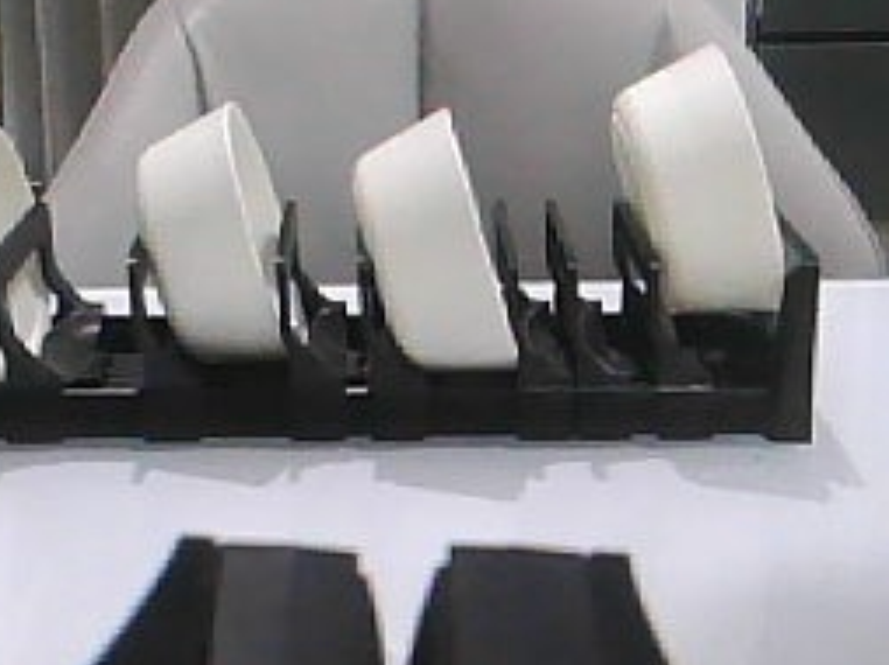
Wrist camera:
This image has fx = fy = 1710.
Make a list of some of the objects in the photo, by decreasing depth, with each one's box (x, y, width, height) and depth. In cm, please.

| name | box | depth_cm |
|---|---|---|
| white cup | [136, 105, 148, 255] | 70.8 |
| white cup | [612, 46, 172, 266] | 69.6 |
| white cup | [354, 108, 164, 263] | 69.4 |

